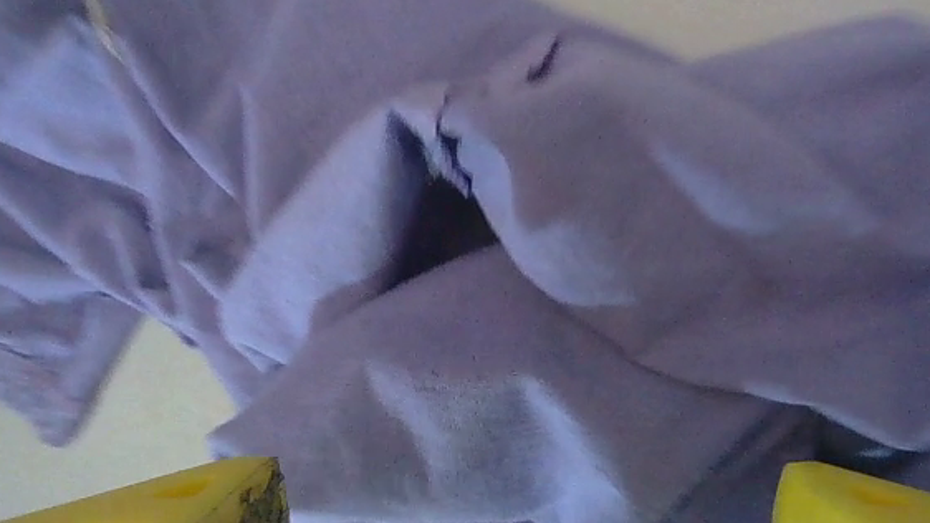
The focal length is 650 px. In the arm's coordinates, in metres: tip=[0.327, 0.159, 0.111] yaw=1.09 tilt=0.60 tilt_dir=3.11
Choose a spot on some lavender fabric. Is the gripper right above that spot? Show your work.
Lavender fabric: at (464, 298)
Where the gripper would land: (567, 454)
Offset right in the image ≈ -0.022 m
Offset up in the image ≈ 0.027 m
Image right, in the arm's axes = (cos(yaw), sin(yaw)) = (cos(1.09), sin(1.09)) = (0.462, 0.887)
Image up, in the arm's axes = (-sin(yaw), cos(yaw)) = (-0.887, 0.462)
Move = offset right * image right + offset up * image up = -0.022 * (0.462, 0.887) + 0.027 * (-0.887, 0.462) = (-0.034, -0.007) m
Goal = tip + move = (0.327, 0.159) + (-0.034, -0.007) = (0.293, 0.152) m
Distance to move = sqrt((-0.034)^2 + (-0.007)^2) = 0.035 m
Lined up (within 0.02 m)? 0.035 >= 0.02, so no
